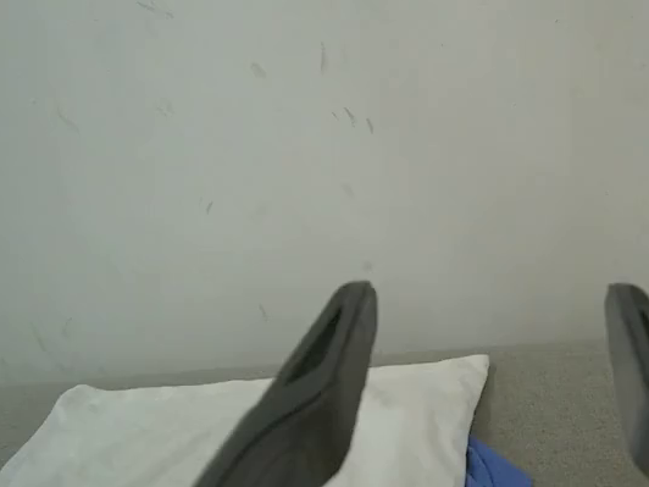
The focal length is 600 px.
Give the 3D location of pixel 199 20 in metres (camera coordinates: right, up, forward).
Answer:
(-0.110, 0.207, 0.622)

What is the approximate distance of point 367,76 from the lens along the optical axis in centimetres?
59.9

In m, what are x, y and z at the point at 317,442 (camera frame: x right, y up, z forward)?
(-0.001, -0.027, 0.085)

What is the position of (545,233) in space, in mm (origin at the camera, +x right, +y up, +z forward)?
(229, 12, 604)

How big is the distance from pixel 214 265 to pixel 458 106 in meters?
0.317

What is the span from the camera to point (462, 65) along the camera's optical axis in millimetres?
573

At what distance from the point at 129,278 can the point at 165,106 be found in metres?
0.201

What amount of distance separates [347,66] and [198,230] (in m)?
0.239

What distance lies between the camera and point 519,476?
35.0cm

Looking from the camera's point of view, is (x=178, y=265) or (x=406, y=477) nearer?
(x=406, y=477)

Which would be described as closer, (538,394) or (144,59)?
(538,394)

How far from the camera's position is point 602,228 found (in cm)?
58.7

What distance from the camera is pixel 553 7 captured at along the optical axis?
1.751 feet

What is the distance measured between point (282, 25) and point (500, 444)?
0.431 meters

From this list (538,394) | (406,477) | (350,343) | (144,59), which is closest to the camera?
(350,343)

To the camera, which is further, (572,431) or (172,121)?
(172,121)

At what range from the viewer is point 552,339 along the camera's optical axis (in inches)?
25.22

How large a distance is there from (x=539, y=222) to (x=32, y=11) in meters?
0.524

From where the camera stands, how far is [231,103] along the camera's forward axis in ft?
2.108

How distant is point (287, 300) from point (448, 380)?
280 millimetres

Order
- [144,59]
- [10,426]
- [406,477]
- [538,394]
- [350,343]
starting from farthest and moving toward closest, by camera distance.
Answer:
[144,59] > [10,426] > [538,394] > [406,477] > [350,343]

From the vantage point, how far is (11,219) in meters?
0.753

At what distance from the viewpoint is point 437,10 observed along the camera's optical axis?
56.2 cm
